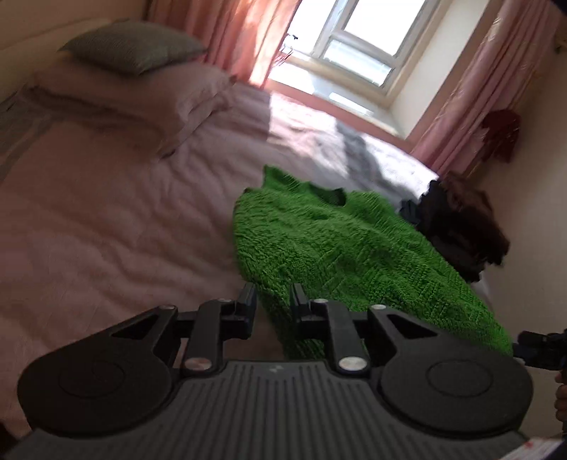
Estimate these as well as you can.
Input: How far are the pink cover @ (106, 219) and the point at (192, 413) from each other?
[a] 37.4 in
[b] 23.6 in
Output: [b]
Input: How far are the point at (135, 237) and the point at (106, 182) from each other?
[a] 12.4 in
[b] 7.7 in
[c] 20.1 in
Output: [b]
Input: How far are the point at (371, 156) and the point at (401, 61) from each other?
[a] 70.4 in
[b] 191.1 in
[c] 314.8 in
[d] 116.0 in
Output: [a]
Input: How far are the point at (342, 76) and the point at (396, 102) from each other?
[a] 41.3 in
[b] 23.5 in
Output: [b]
